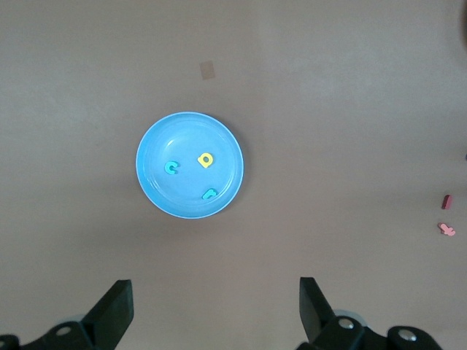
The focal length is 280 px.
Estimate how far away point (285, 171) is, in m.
0.538
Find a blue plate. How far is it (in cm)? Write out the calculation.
Position in the image: (188, 156)
Opposite edges: (151, 127), (227, 203)
Size in the image = √((227 - 151)² + (203 - 127)²) = 107 px
Physical size ≈ 19.6 cm
Distance = focal length × physical size / size in the image = 280 × 19.6 / 107 = 51.3 cm
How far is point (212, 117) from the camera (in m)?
0.522
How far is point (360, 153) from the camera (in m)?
0.528
